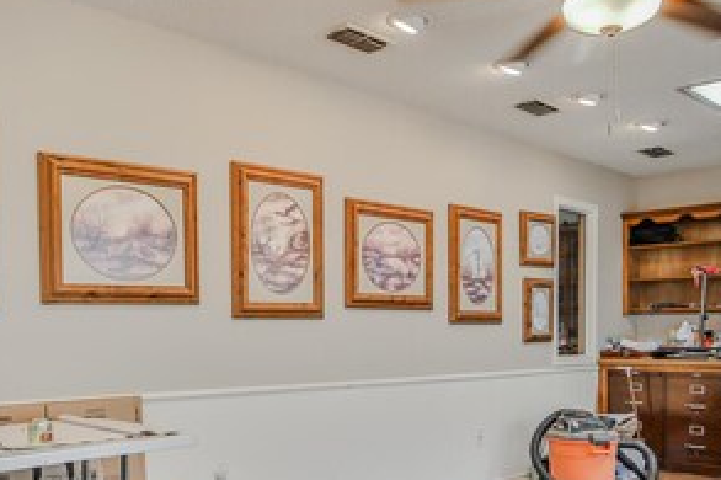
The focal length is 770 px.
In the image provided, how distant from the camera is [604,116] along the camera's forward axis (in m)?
5.60

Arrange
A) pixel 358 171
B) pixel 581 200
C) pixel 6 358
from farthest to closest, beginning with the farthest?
pixel 581 200
pixel 358 171
pixel 6 358

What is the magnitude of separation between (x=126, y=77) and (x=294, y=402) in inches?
74.1

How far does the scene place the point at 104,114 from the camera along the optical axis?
139 inches

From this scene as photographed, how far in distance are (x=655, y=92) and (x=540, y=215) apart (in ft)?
4.81

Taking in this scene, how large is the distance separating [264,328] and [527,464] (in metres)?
2.86

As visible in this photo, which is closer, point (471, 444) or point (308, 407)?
point (308, 407)

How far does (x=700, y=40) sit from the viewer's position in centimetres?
421

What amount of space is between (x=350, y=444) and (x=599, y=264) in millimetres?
3388

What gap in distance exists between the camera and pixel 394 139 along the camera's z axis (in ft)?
16.6

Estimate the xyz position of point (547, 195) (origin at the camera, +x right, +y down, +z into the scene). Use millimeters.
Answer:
(1443, -318, 6434)

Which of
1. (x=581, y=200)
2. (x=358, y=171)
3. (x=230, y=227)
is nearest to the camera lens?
(x=230, y=227)

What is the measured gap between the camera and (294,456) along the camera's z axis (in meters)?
4.13

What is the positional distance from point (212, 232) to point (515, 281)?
2.85 metres

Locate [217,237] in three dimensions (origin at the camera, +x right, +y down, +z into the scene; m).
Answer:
(-0.74, -0.01, 3.93)

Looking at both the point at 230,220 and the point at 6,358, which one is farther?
the point at 230,220

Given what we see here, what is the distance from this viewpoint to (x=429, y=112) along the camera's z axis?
5333 mm

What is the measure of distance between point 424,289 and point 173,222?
1989 mm

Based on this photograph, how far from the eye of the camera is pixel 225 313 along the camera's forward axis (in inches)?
154

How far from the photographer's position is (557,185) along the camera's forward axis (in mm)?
6560

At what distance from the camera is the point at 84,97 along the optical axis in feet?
11.3

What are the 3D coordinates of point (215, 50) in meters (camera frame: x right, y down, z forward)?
(-0.76, -0.95, 4.04)

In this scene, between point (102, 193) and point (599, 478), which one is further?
point (599, 478)
